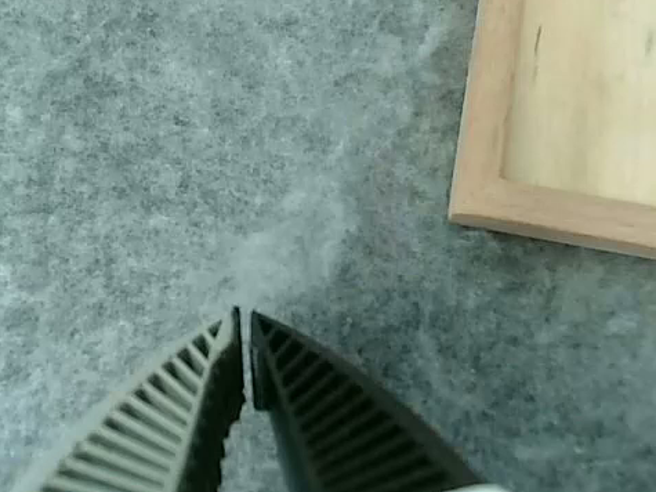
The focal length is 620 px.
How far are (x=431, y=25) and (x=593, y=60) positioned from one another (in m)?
0.04

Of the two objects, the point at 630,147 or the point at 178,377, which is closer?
the point at 178,377

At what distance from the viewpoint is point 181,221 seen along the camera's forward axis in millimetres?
159

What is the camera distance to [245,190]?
161 mm

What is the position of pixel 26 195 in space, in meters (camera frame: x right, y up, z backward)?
(-0.078, 0.013, -0.160)

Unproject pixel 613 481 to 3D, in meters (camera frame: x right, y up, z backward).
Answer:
(0.065, -0.054, -0.146)

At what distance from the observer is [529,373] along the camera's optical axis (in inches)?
5.94

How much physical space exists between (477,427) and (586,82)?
9.3 centimetres

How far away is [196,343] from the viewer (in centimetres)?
11.7

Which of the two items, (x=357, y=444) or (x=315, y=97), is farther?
(x=315, y=97)

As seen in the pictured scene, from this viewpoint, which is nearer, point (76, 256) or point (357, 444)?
point (357, 444)

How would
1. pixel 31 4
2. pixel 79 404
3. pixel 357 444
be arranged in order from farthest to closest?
pixel 31 4
pixel 79 404
pixel 357 444

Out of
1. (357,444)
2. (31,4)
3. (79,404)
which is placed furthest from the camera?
(31,4)

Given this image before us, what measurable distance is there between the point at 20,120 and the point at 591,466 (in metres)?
0.17

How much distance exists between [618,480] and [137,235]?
0.13 meters

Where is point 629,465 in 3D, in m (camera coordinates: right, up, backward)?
(0.069, -0.050, -0.146)

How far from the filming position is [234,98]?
167 mm

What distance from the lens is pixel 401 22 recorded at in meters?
0.17

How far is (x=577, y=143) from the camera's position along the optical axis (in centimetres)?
16.2

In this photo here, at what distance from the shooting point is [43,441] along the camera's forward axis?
0.478 ft

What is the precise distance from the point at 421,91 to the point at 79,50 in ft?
0.31

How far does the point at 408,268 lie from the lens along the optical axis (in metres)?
0.16
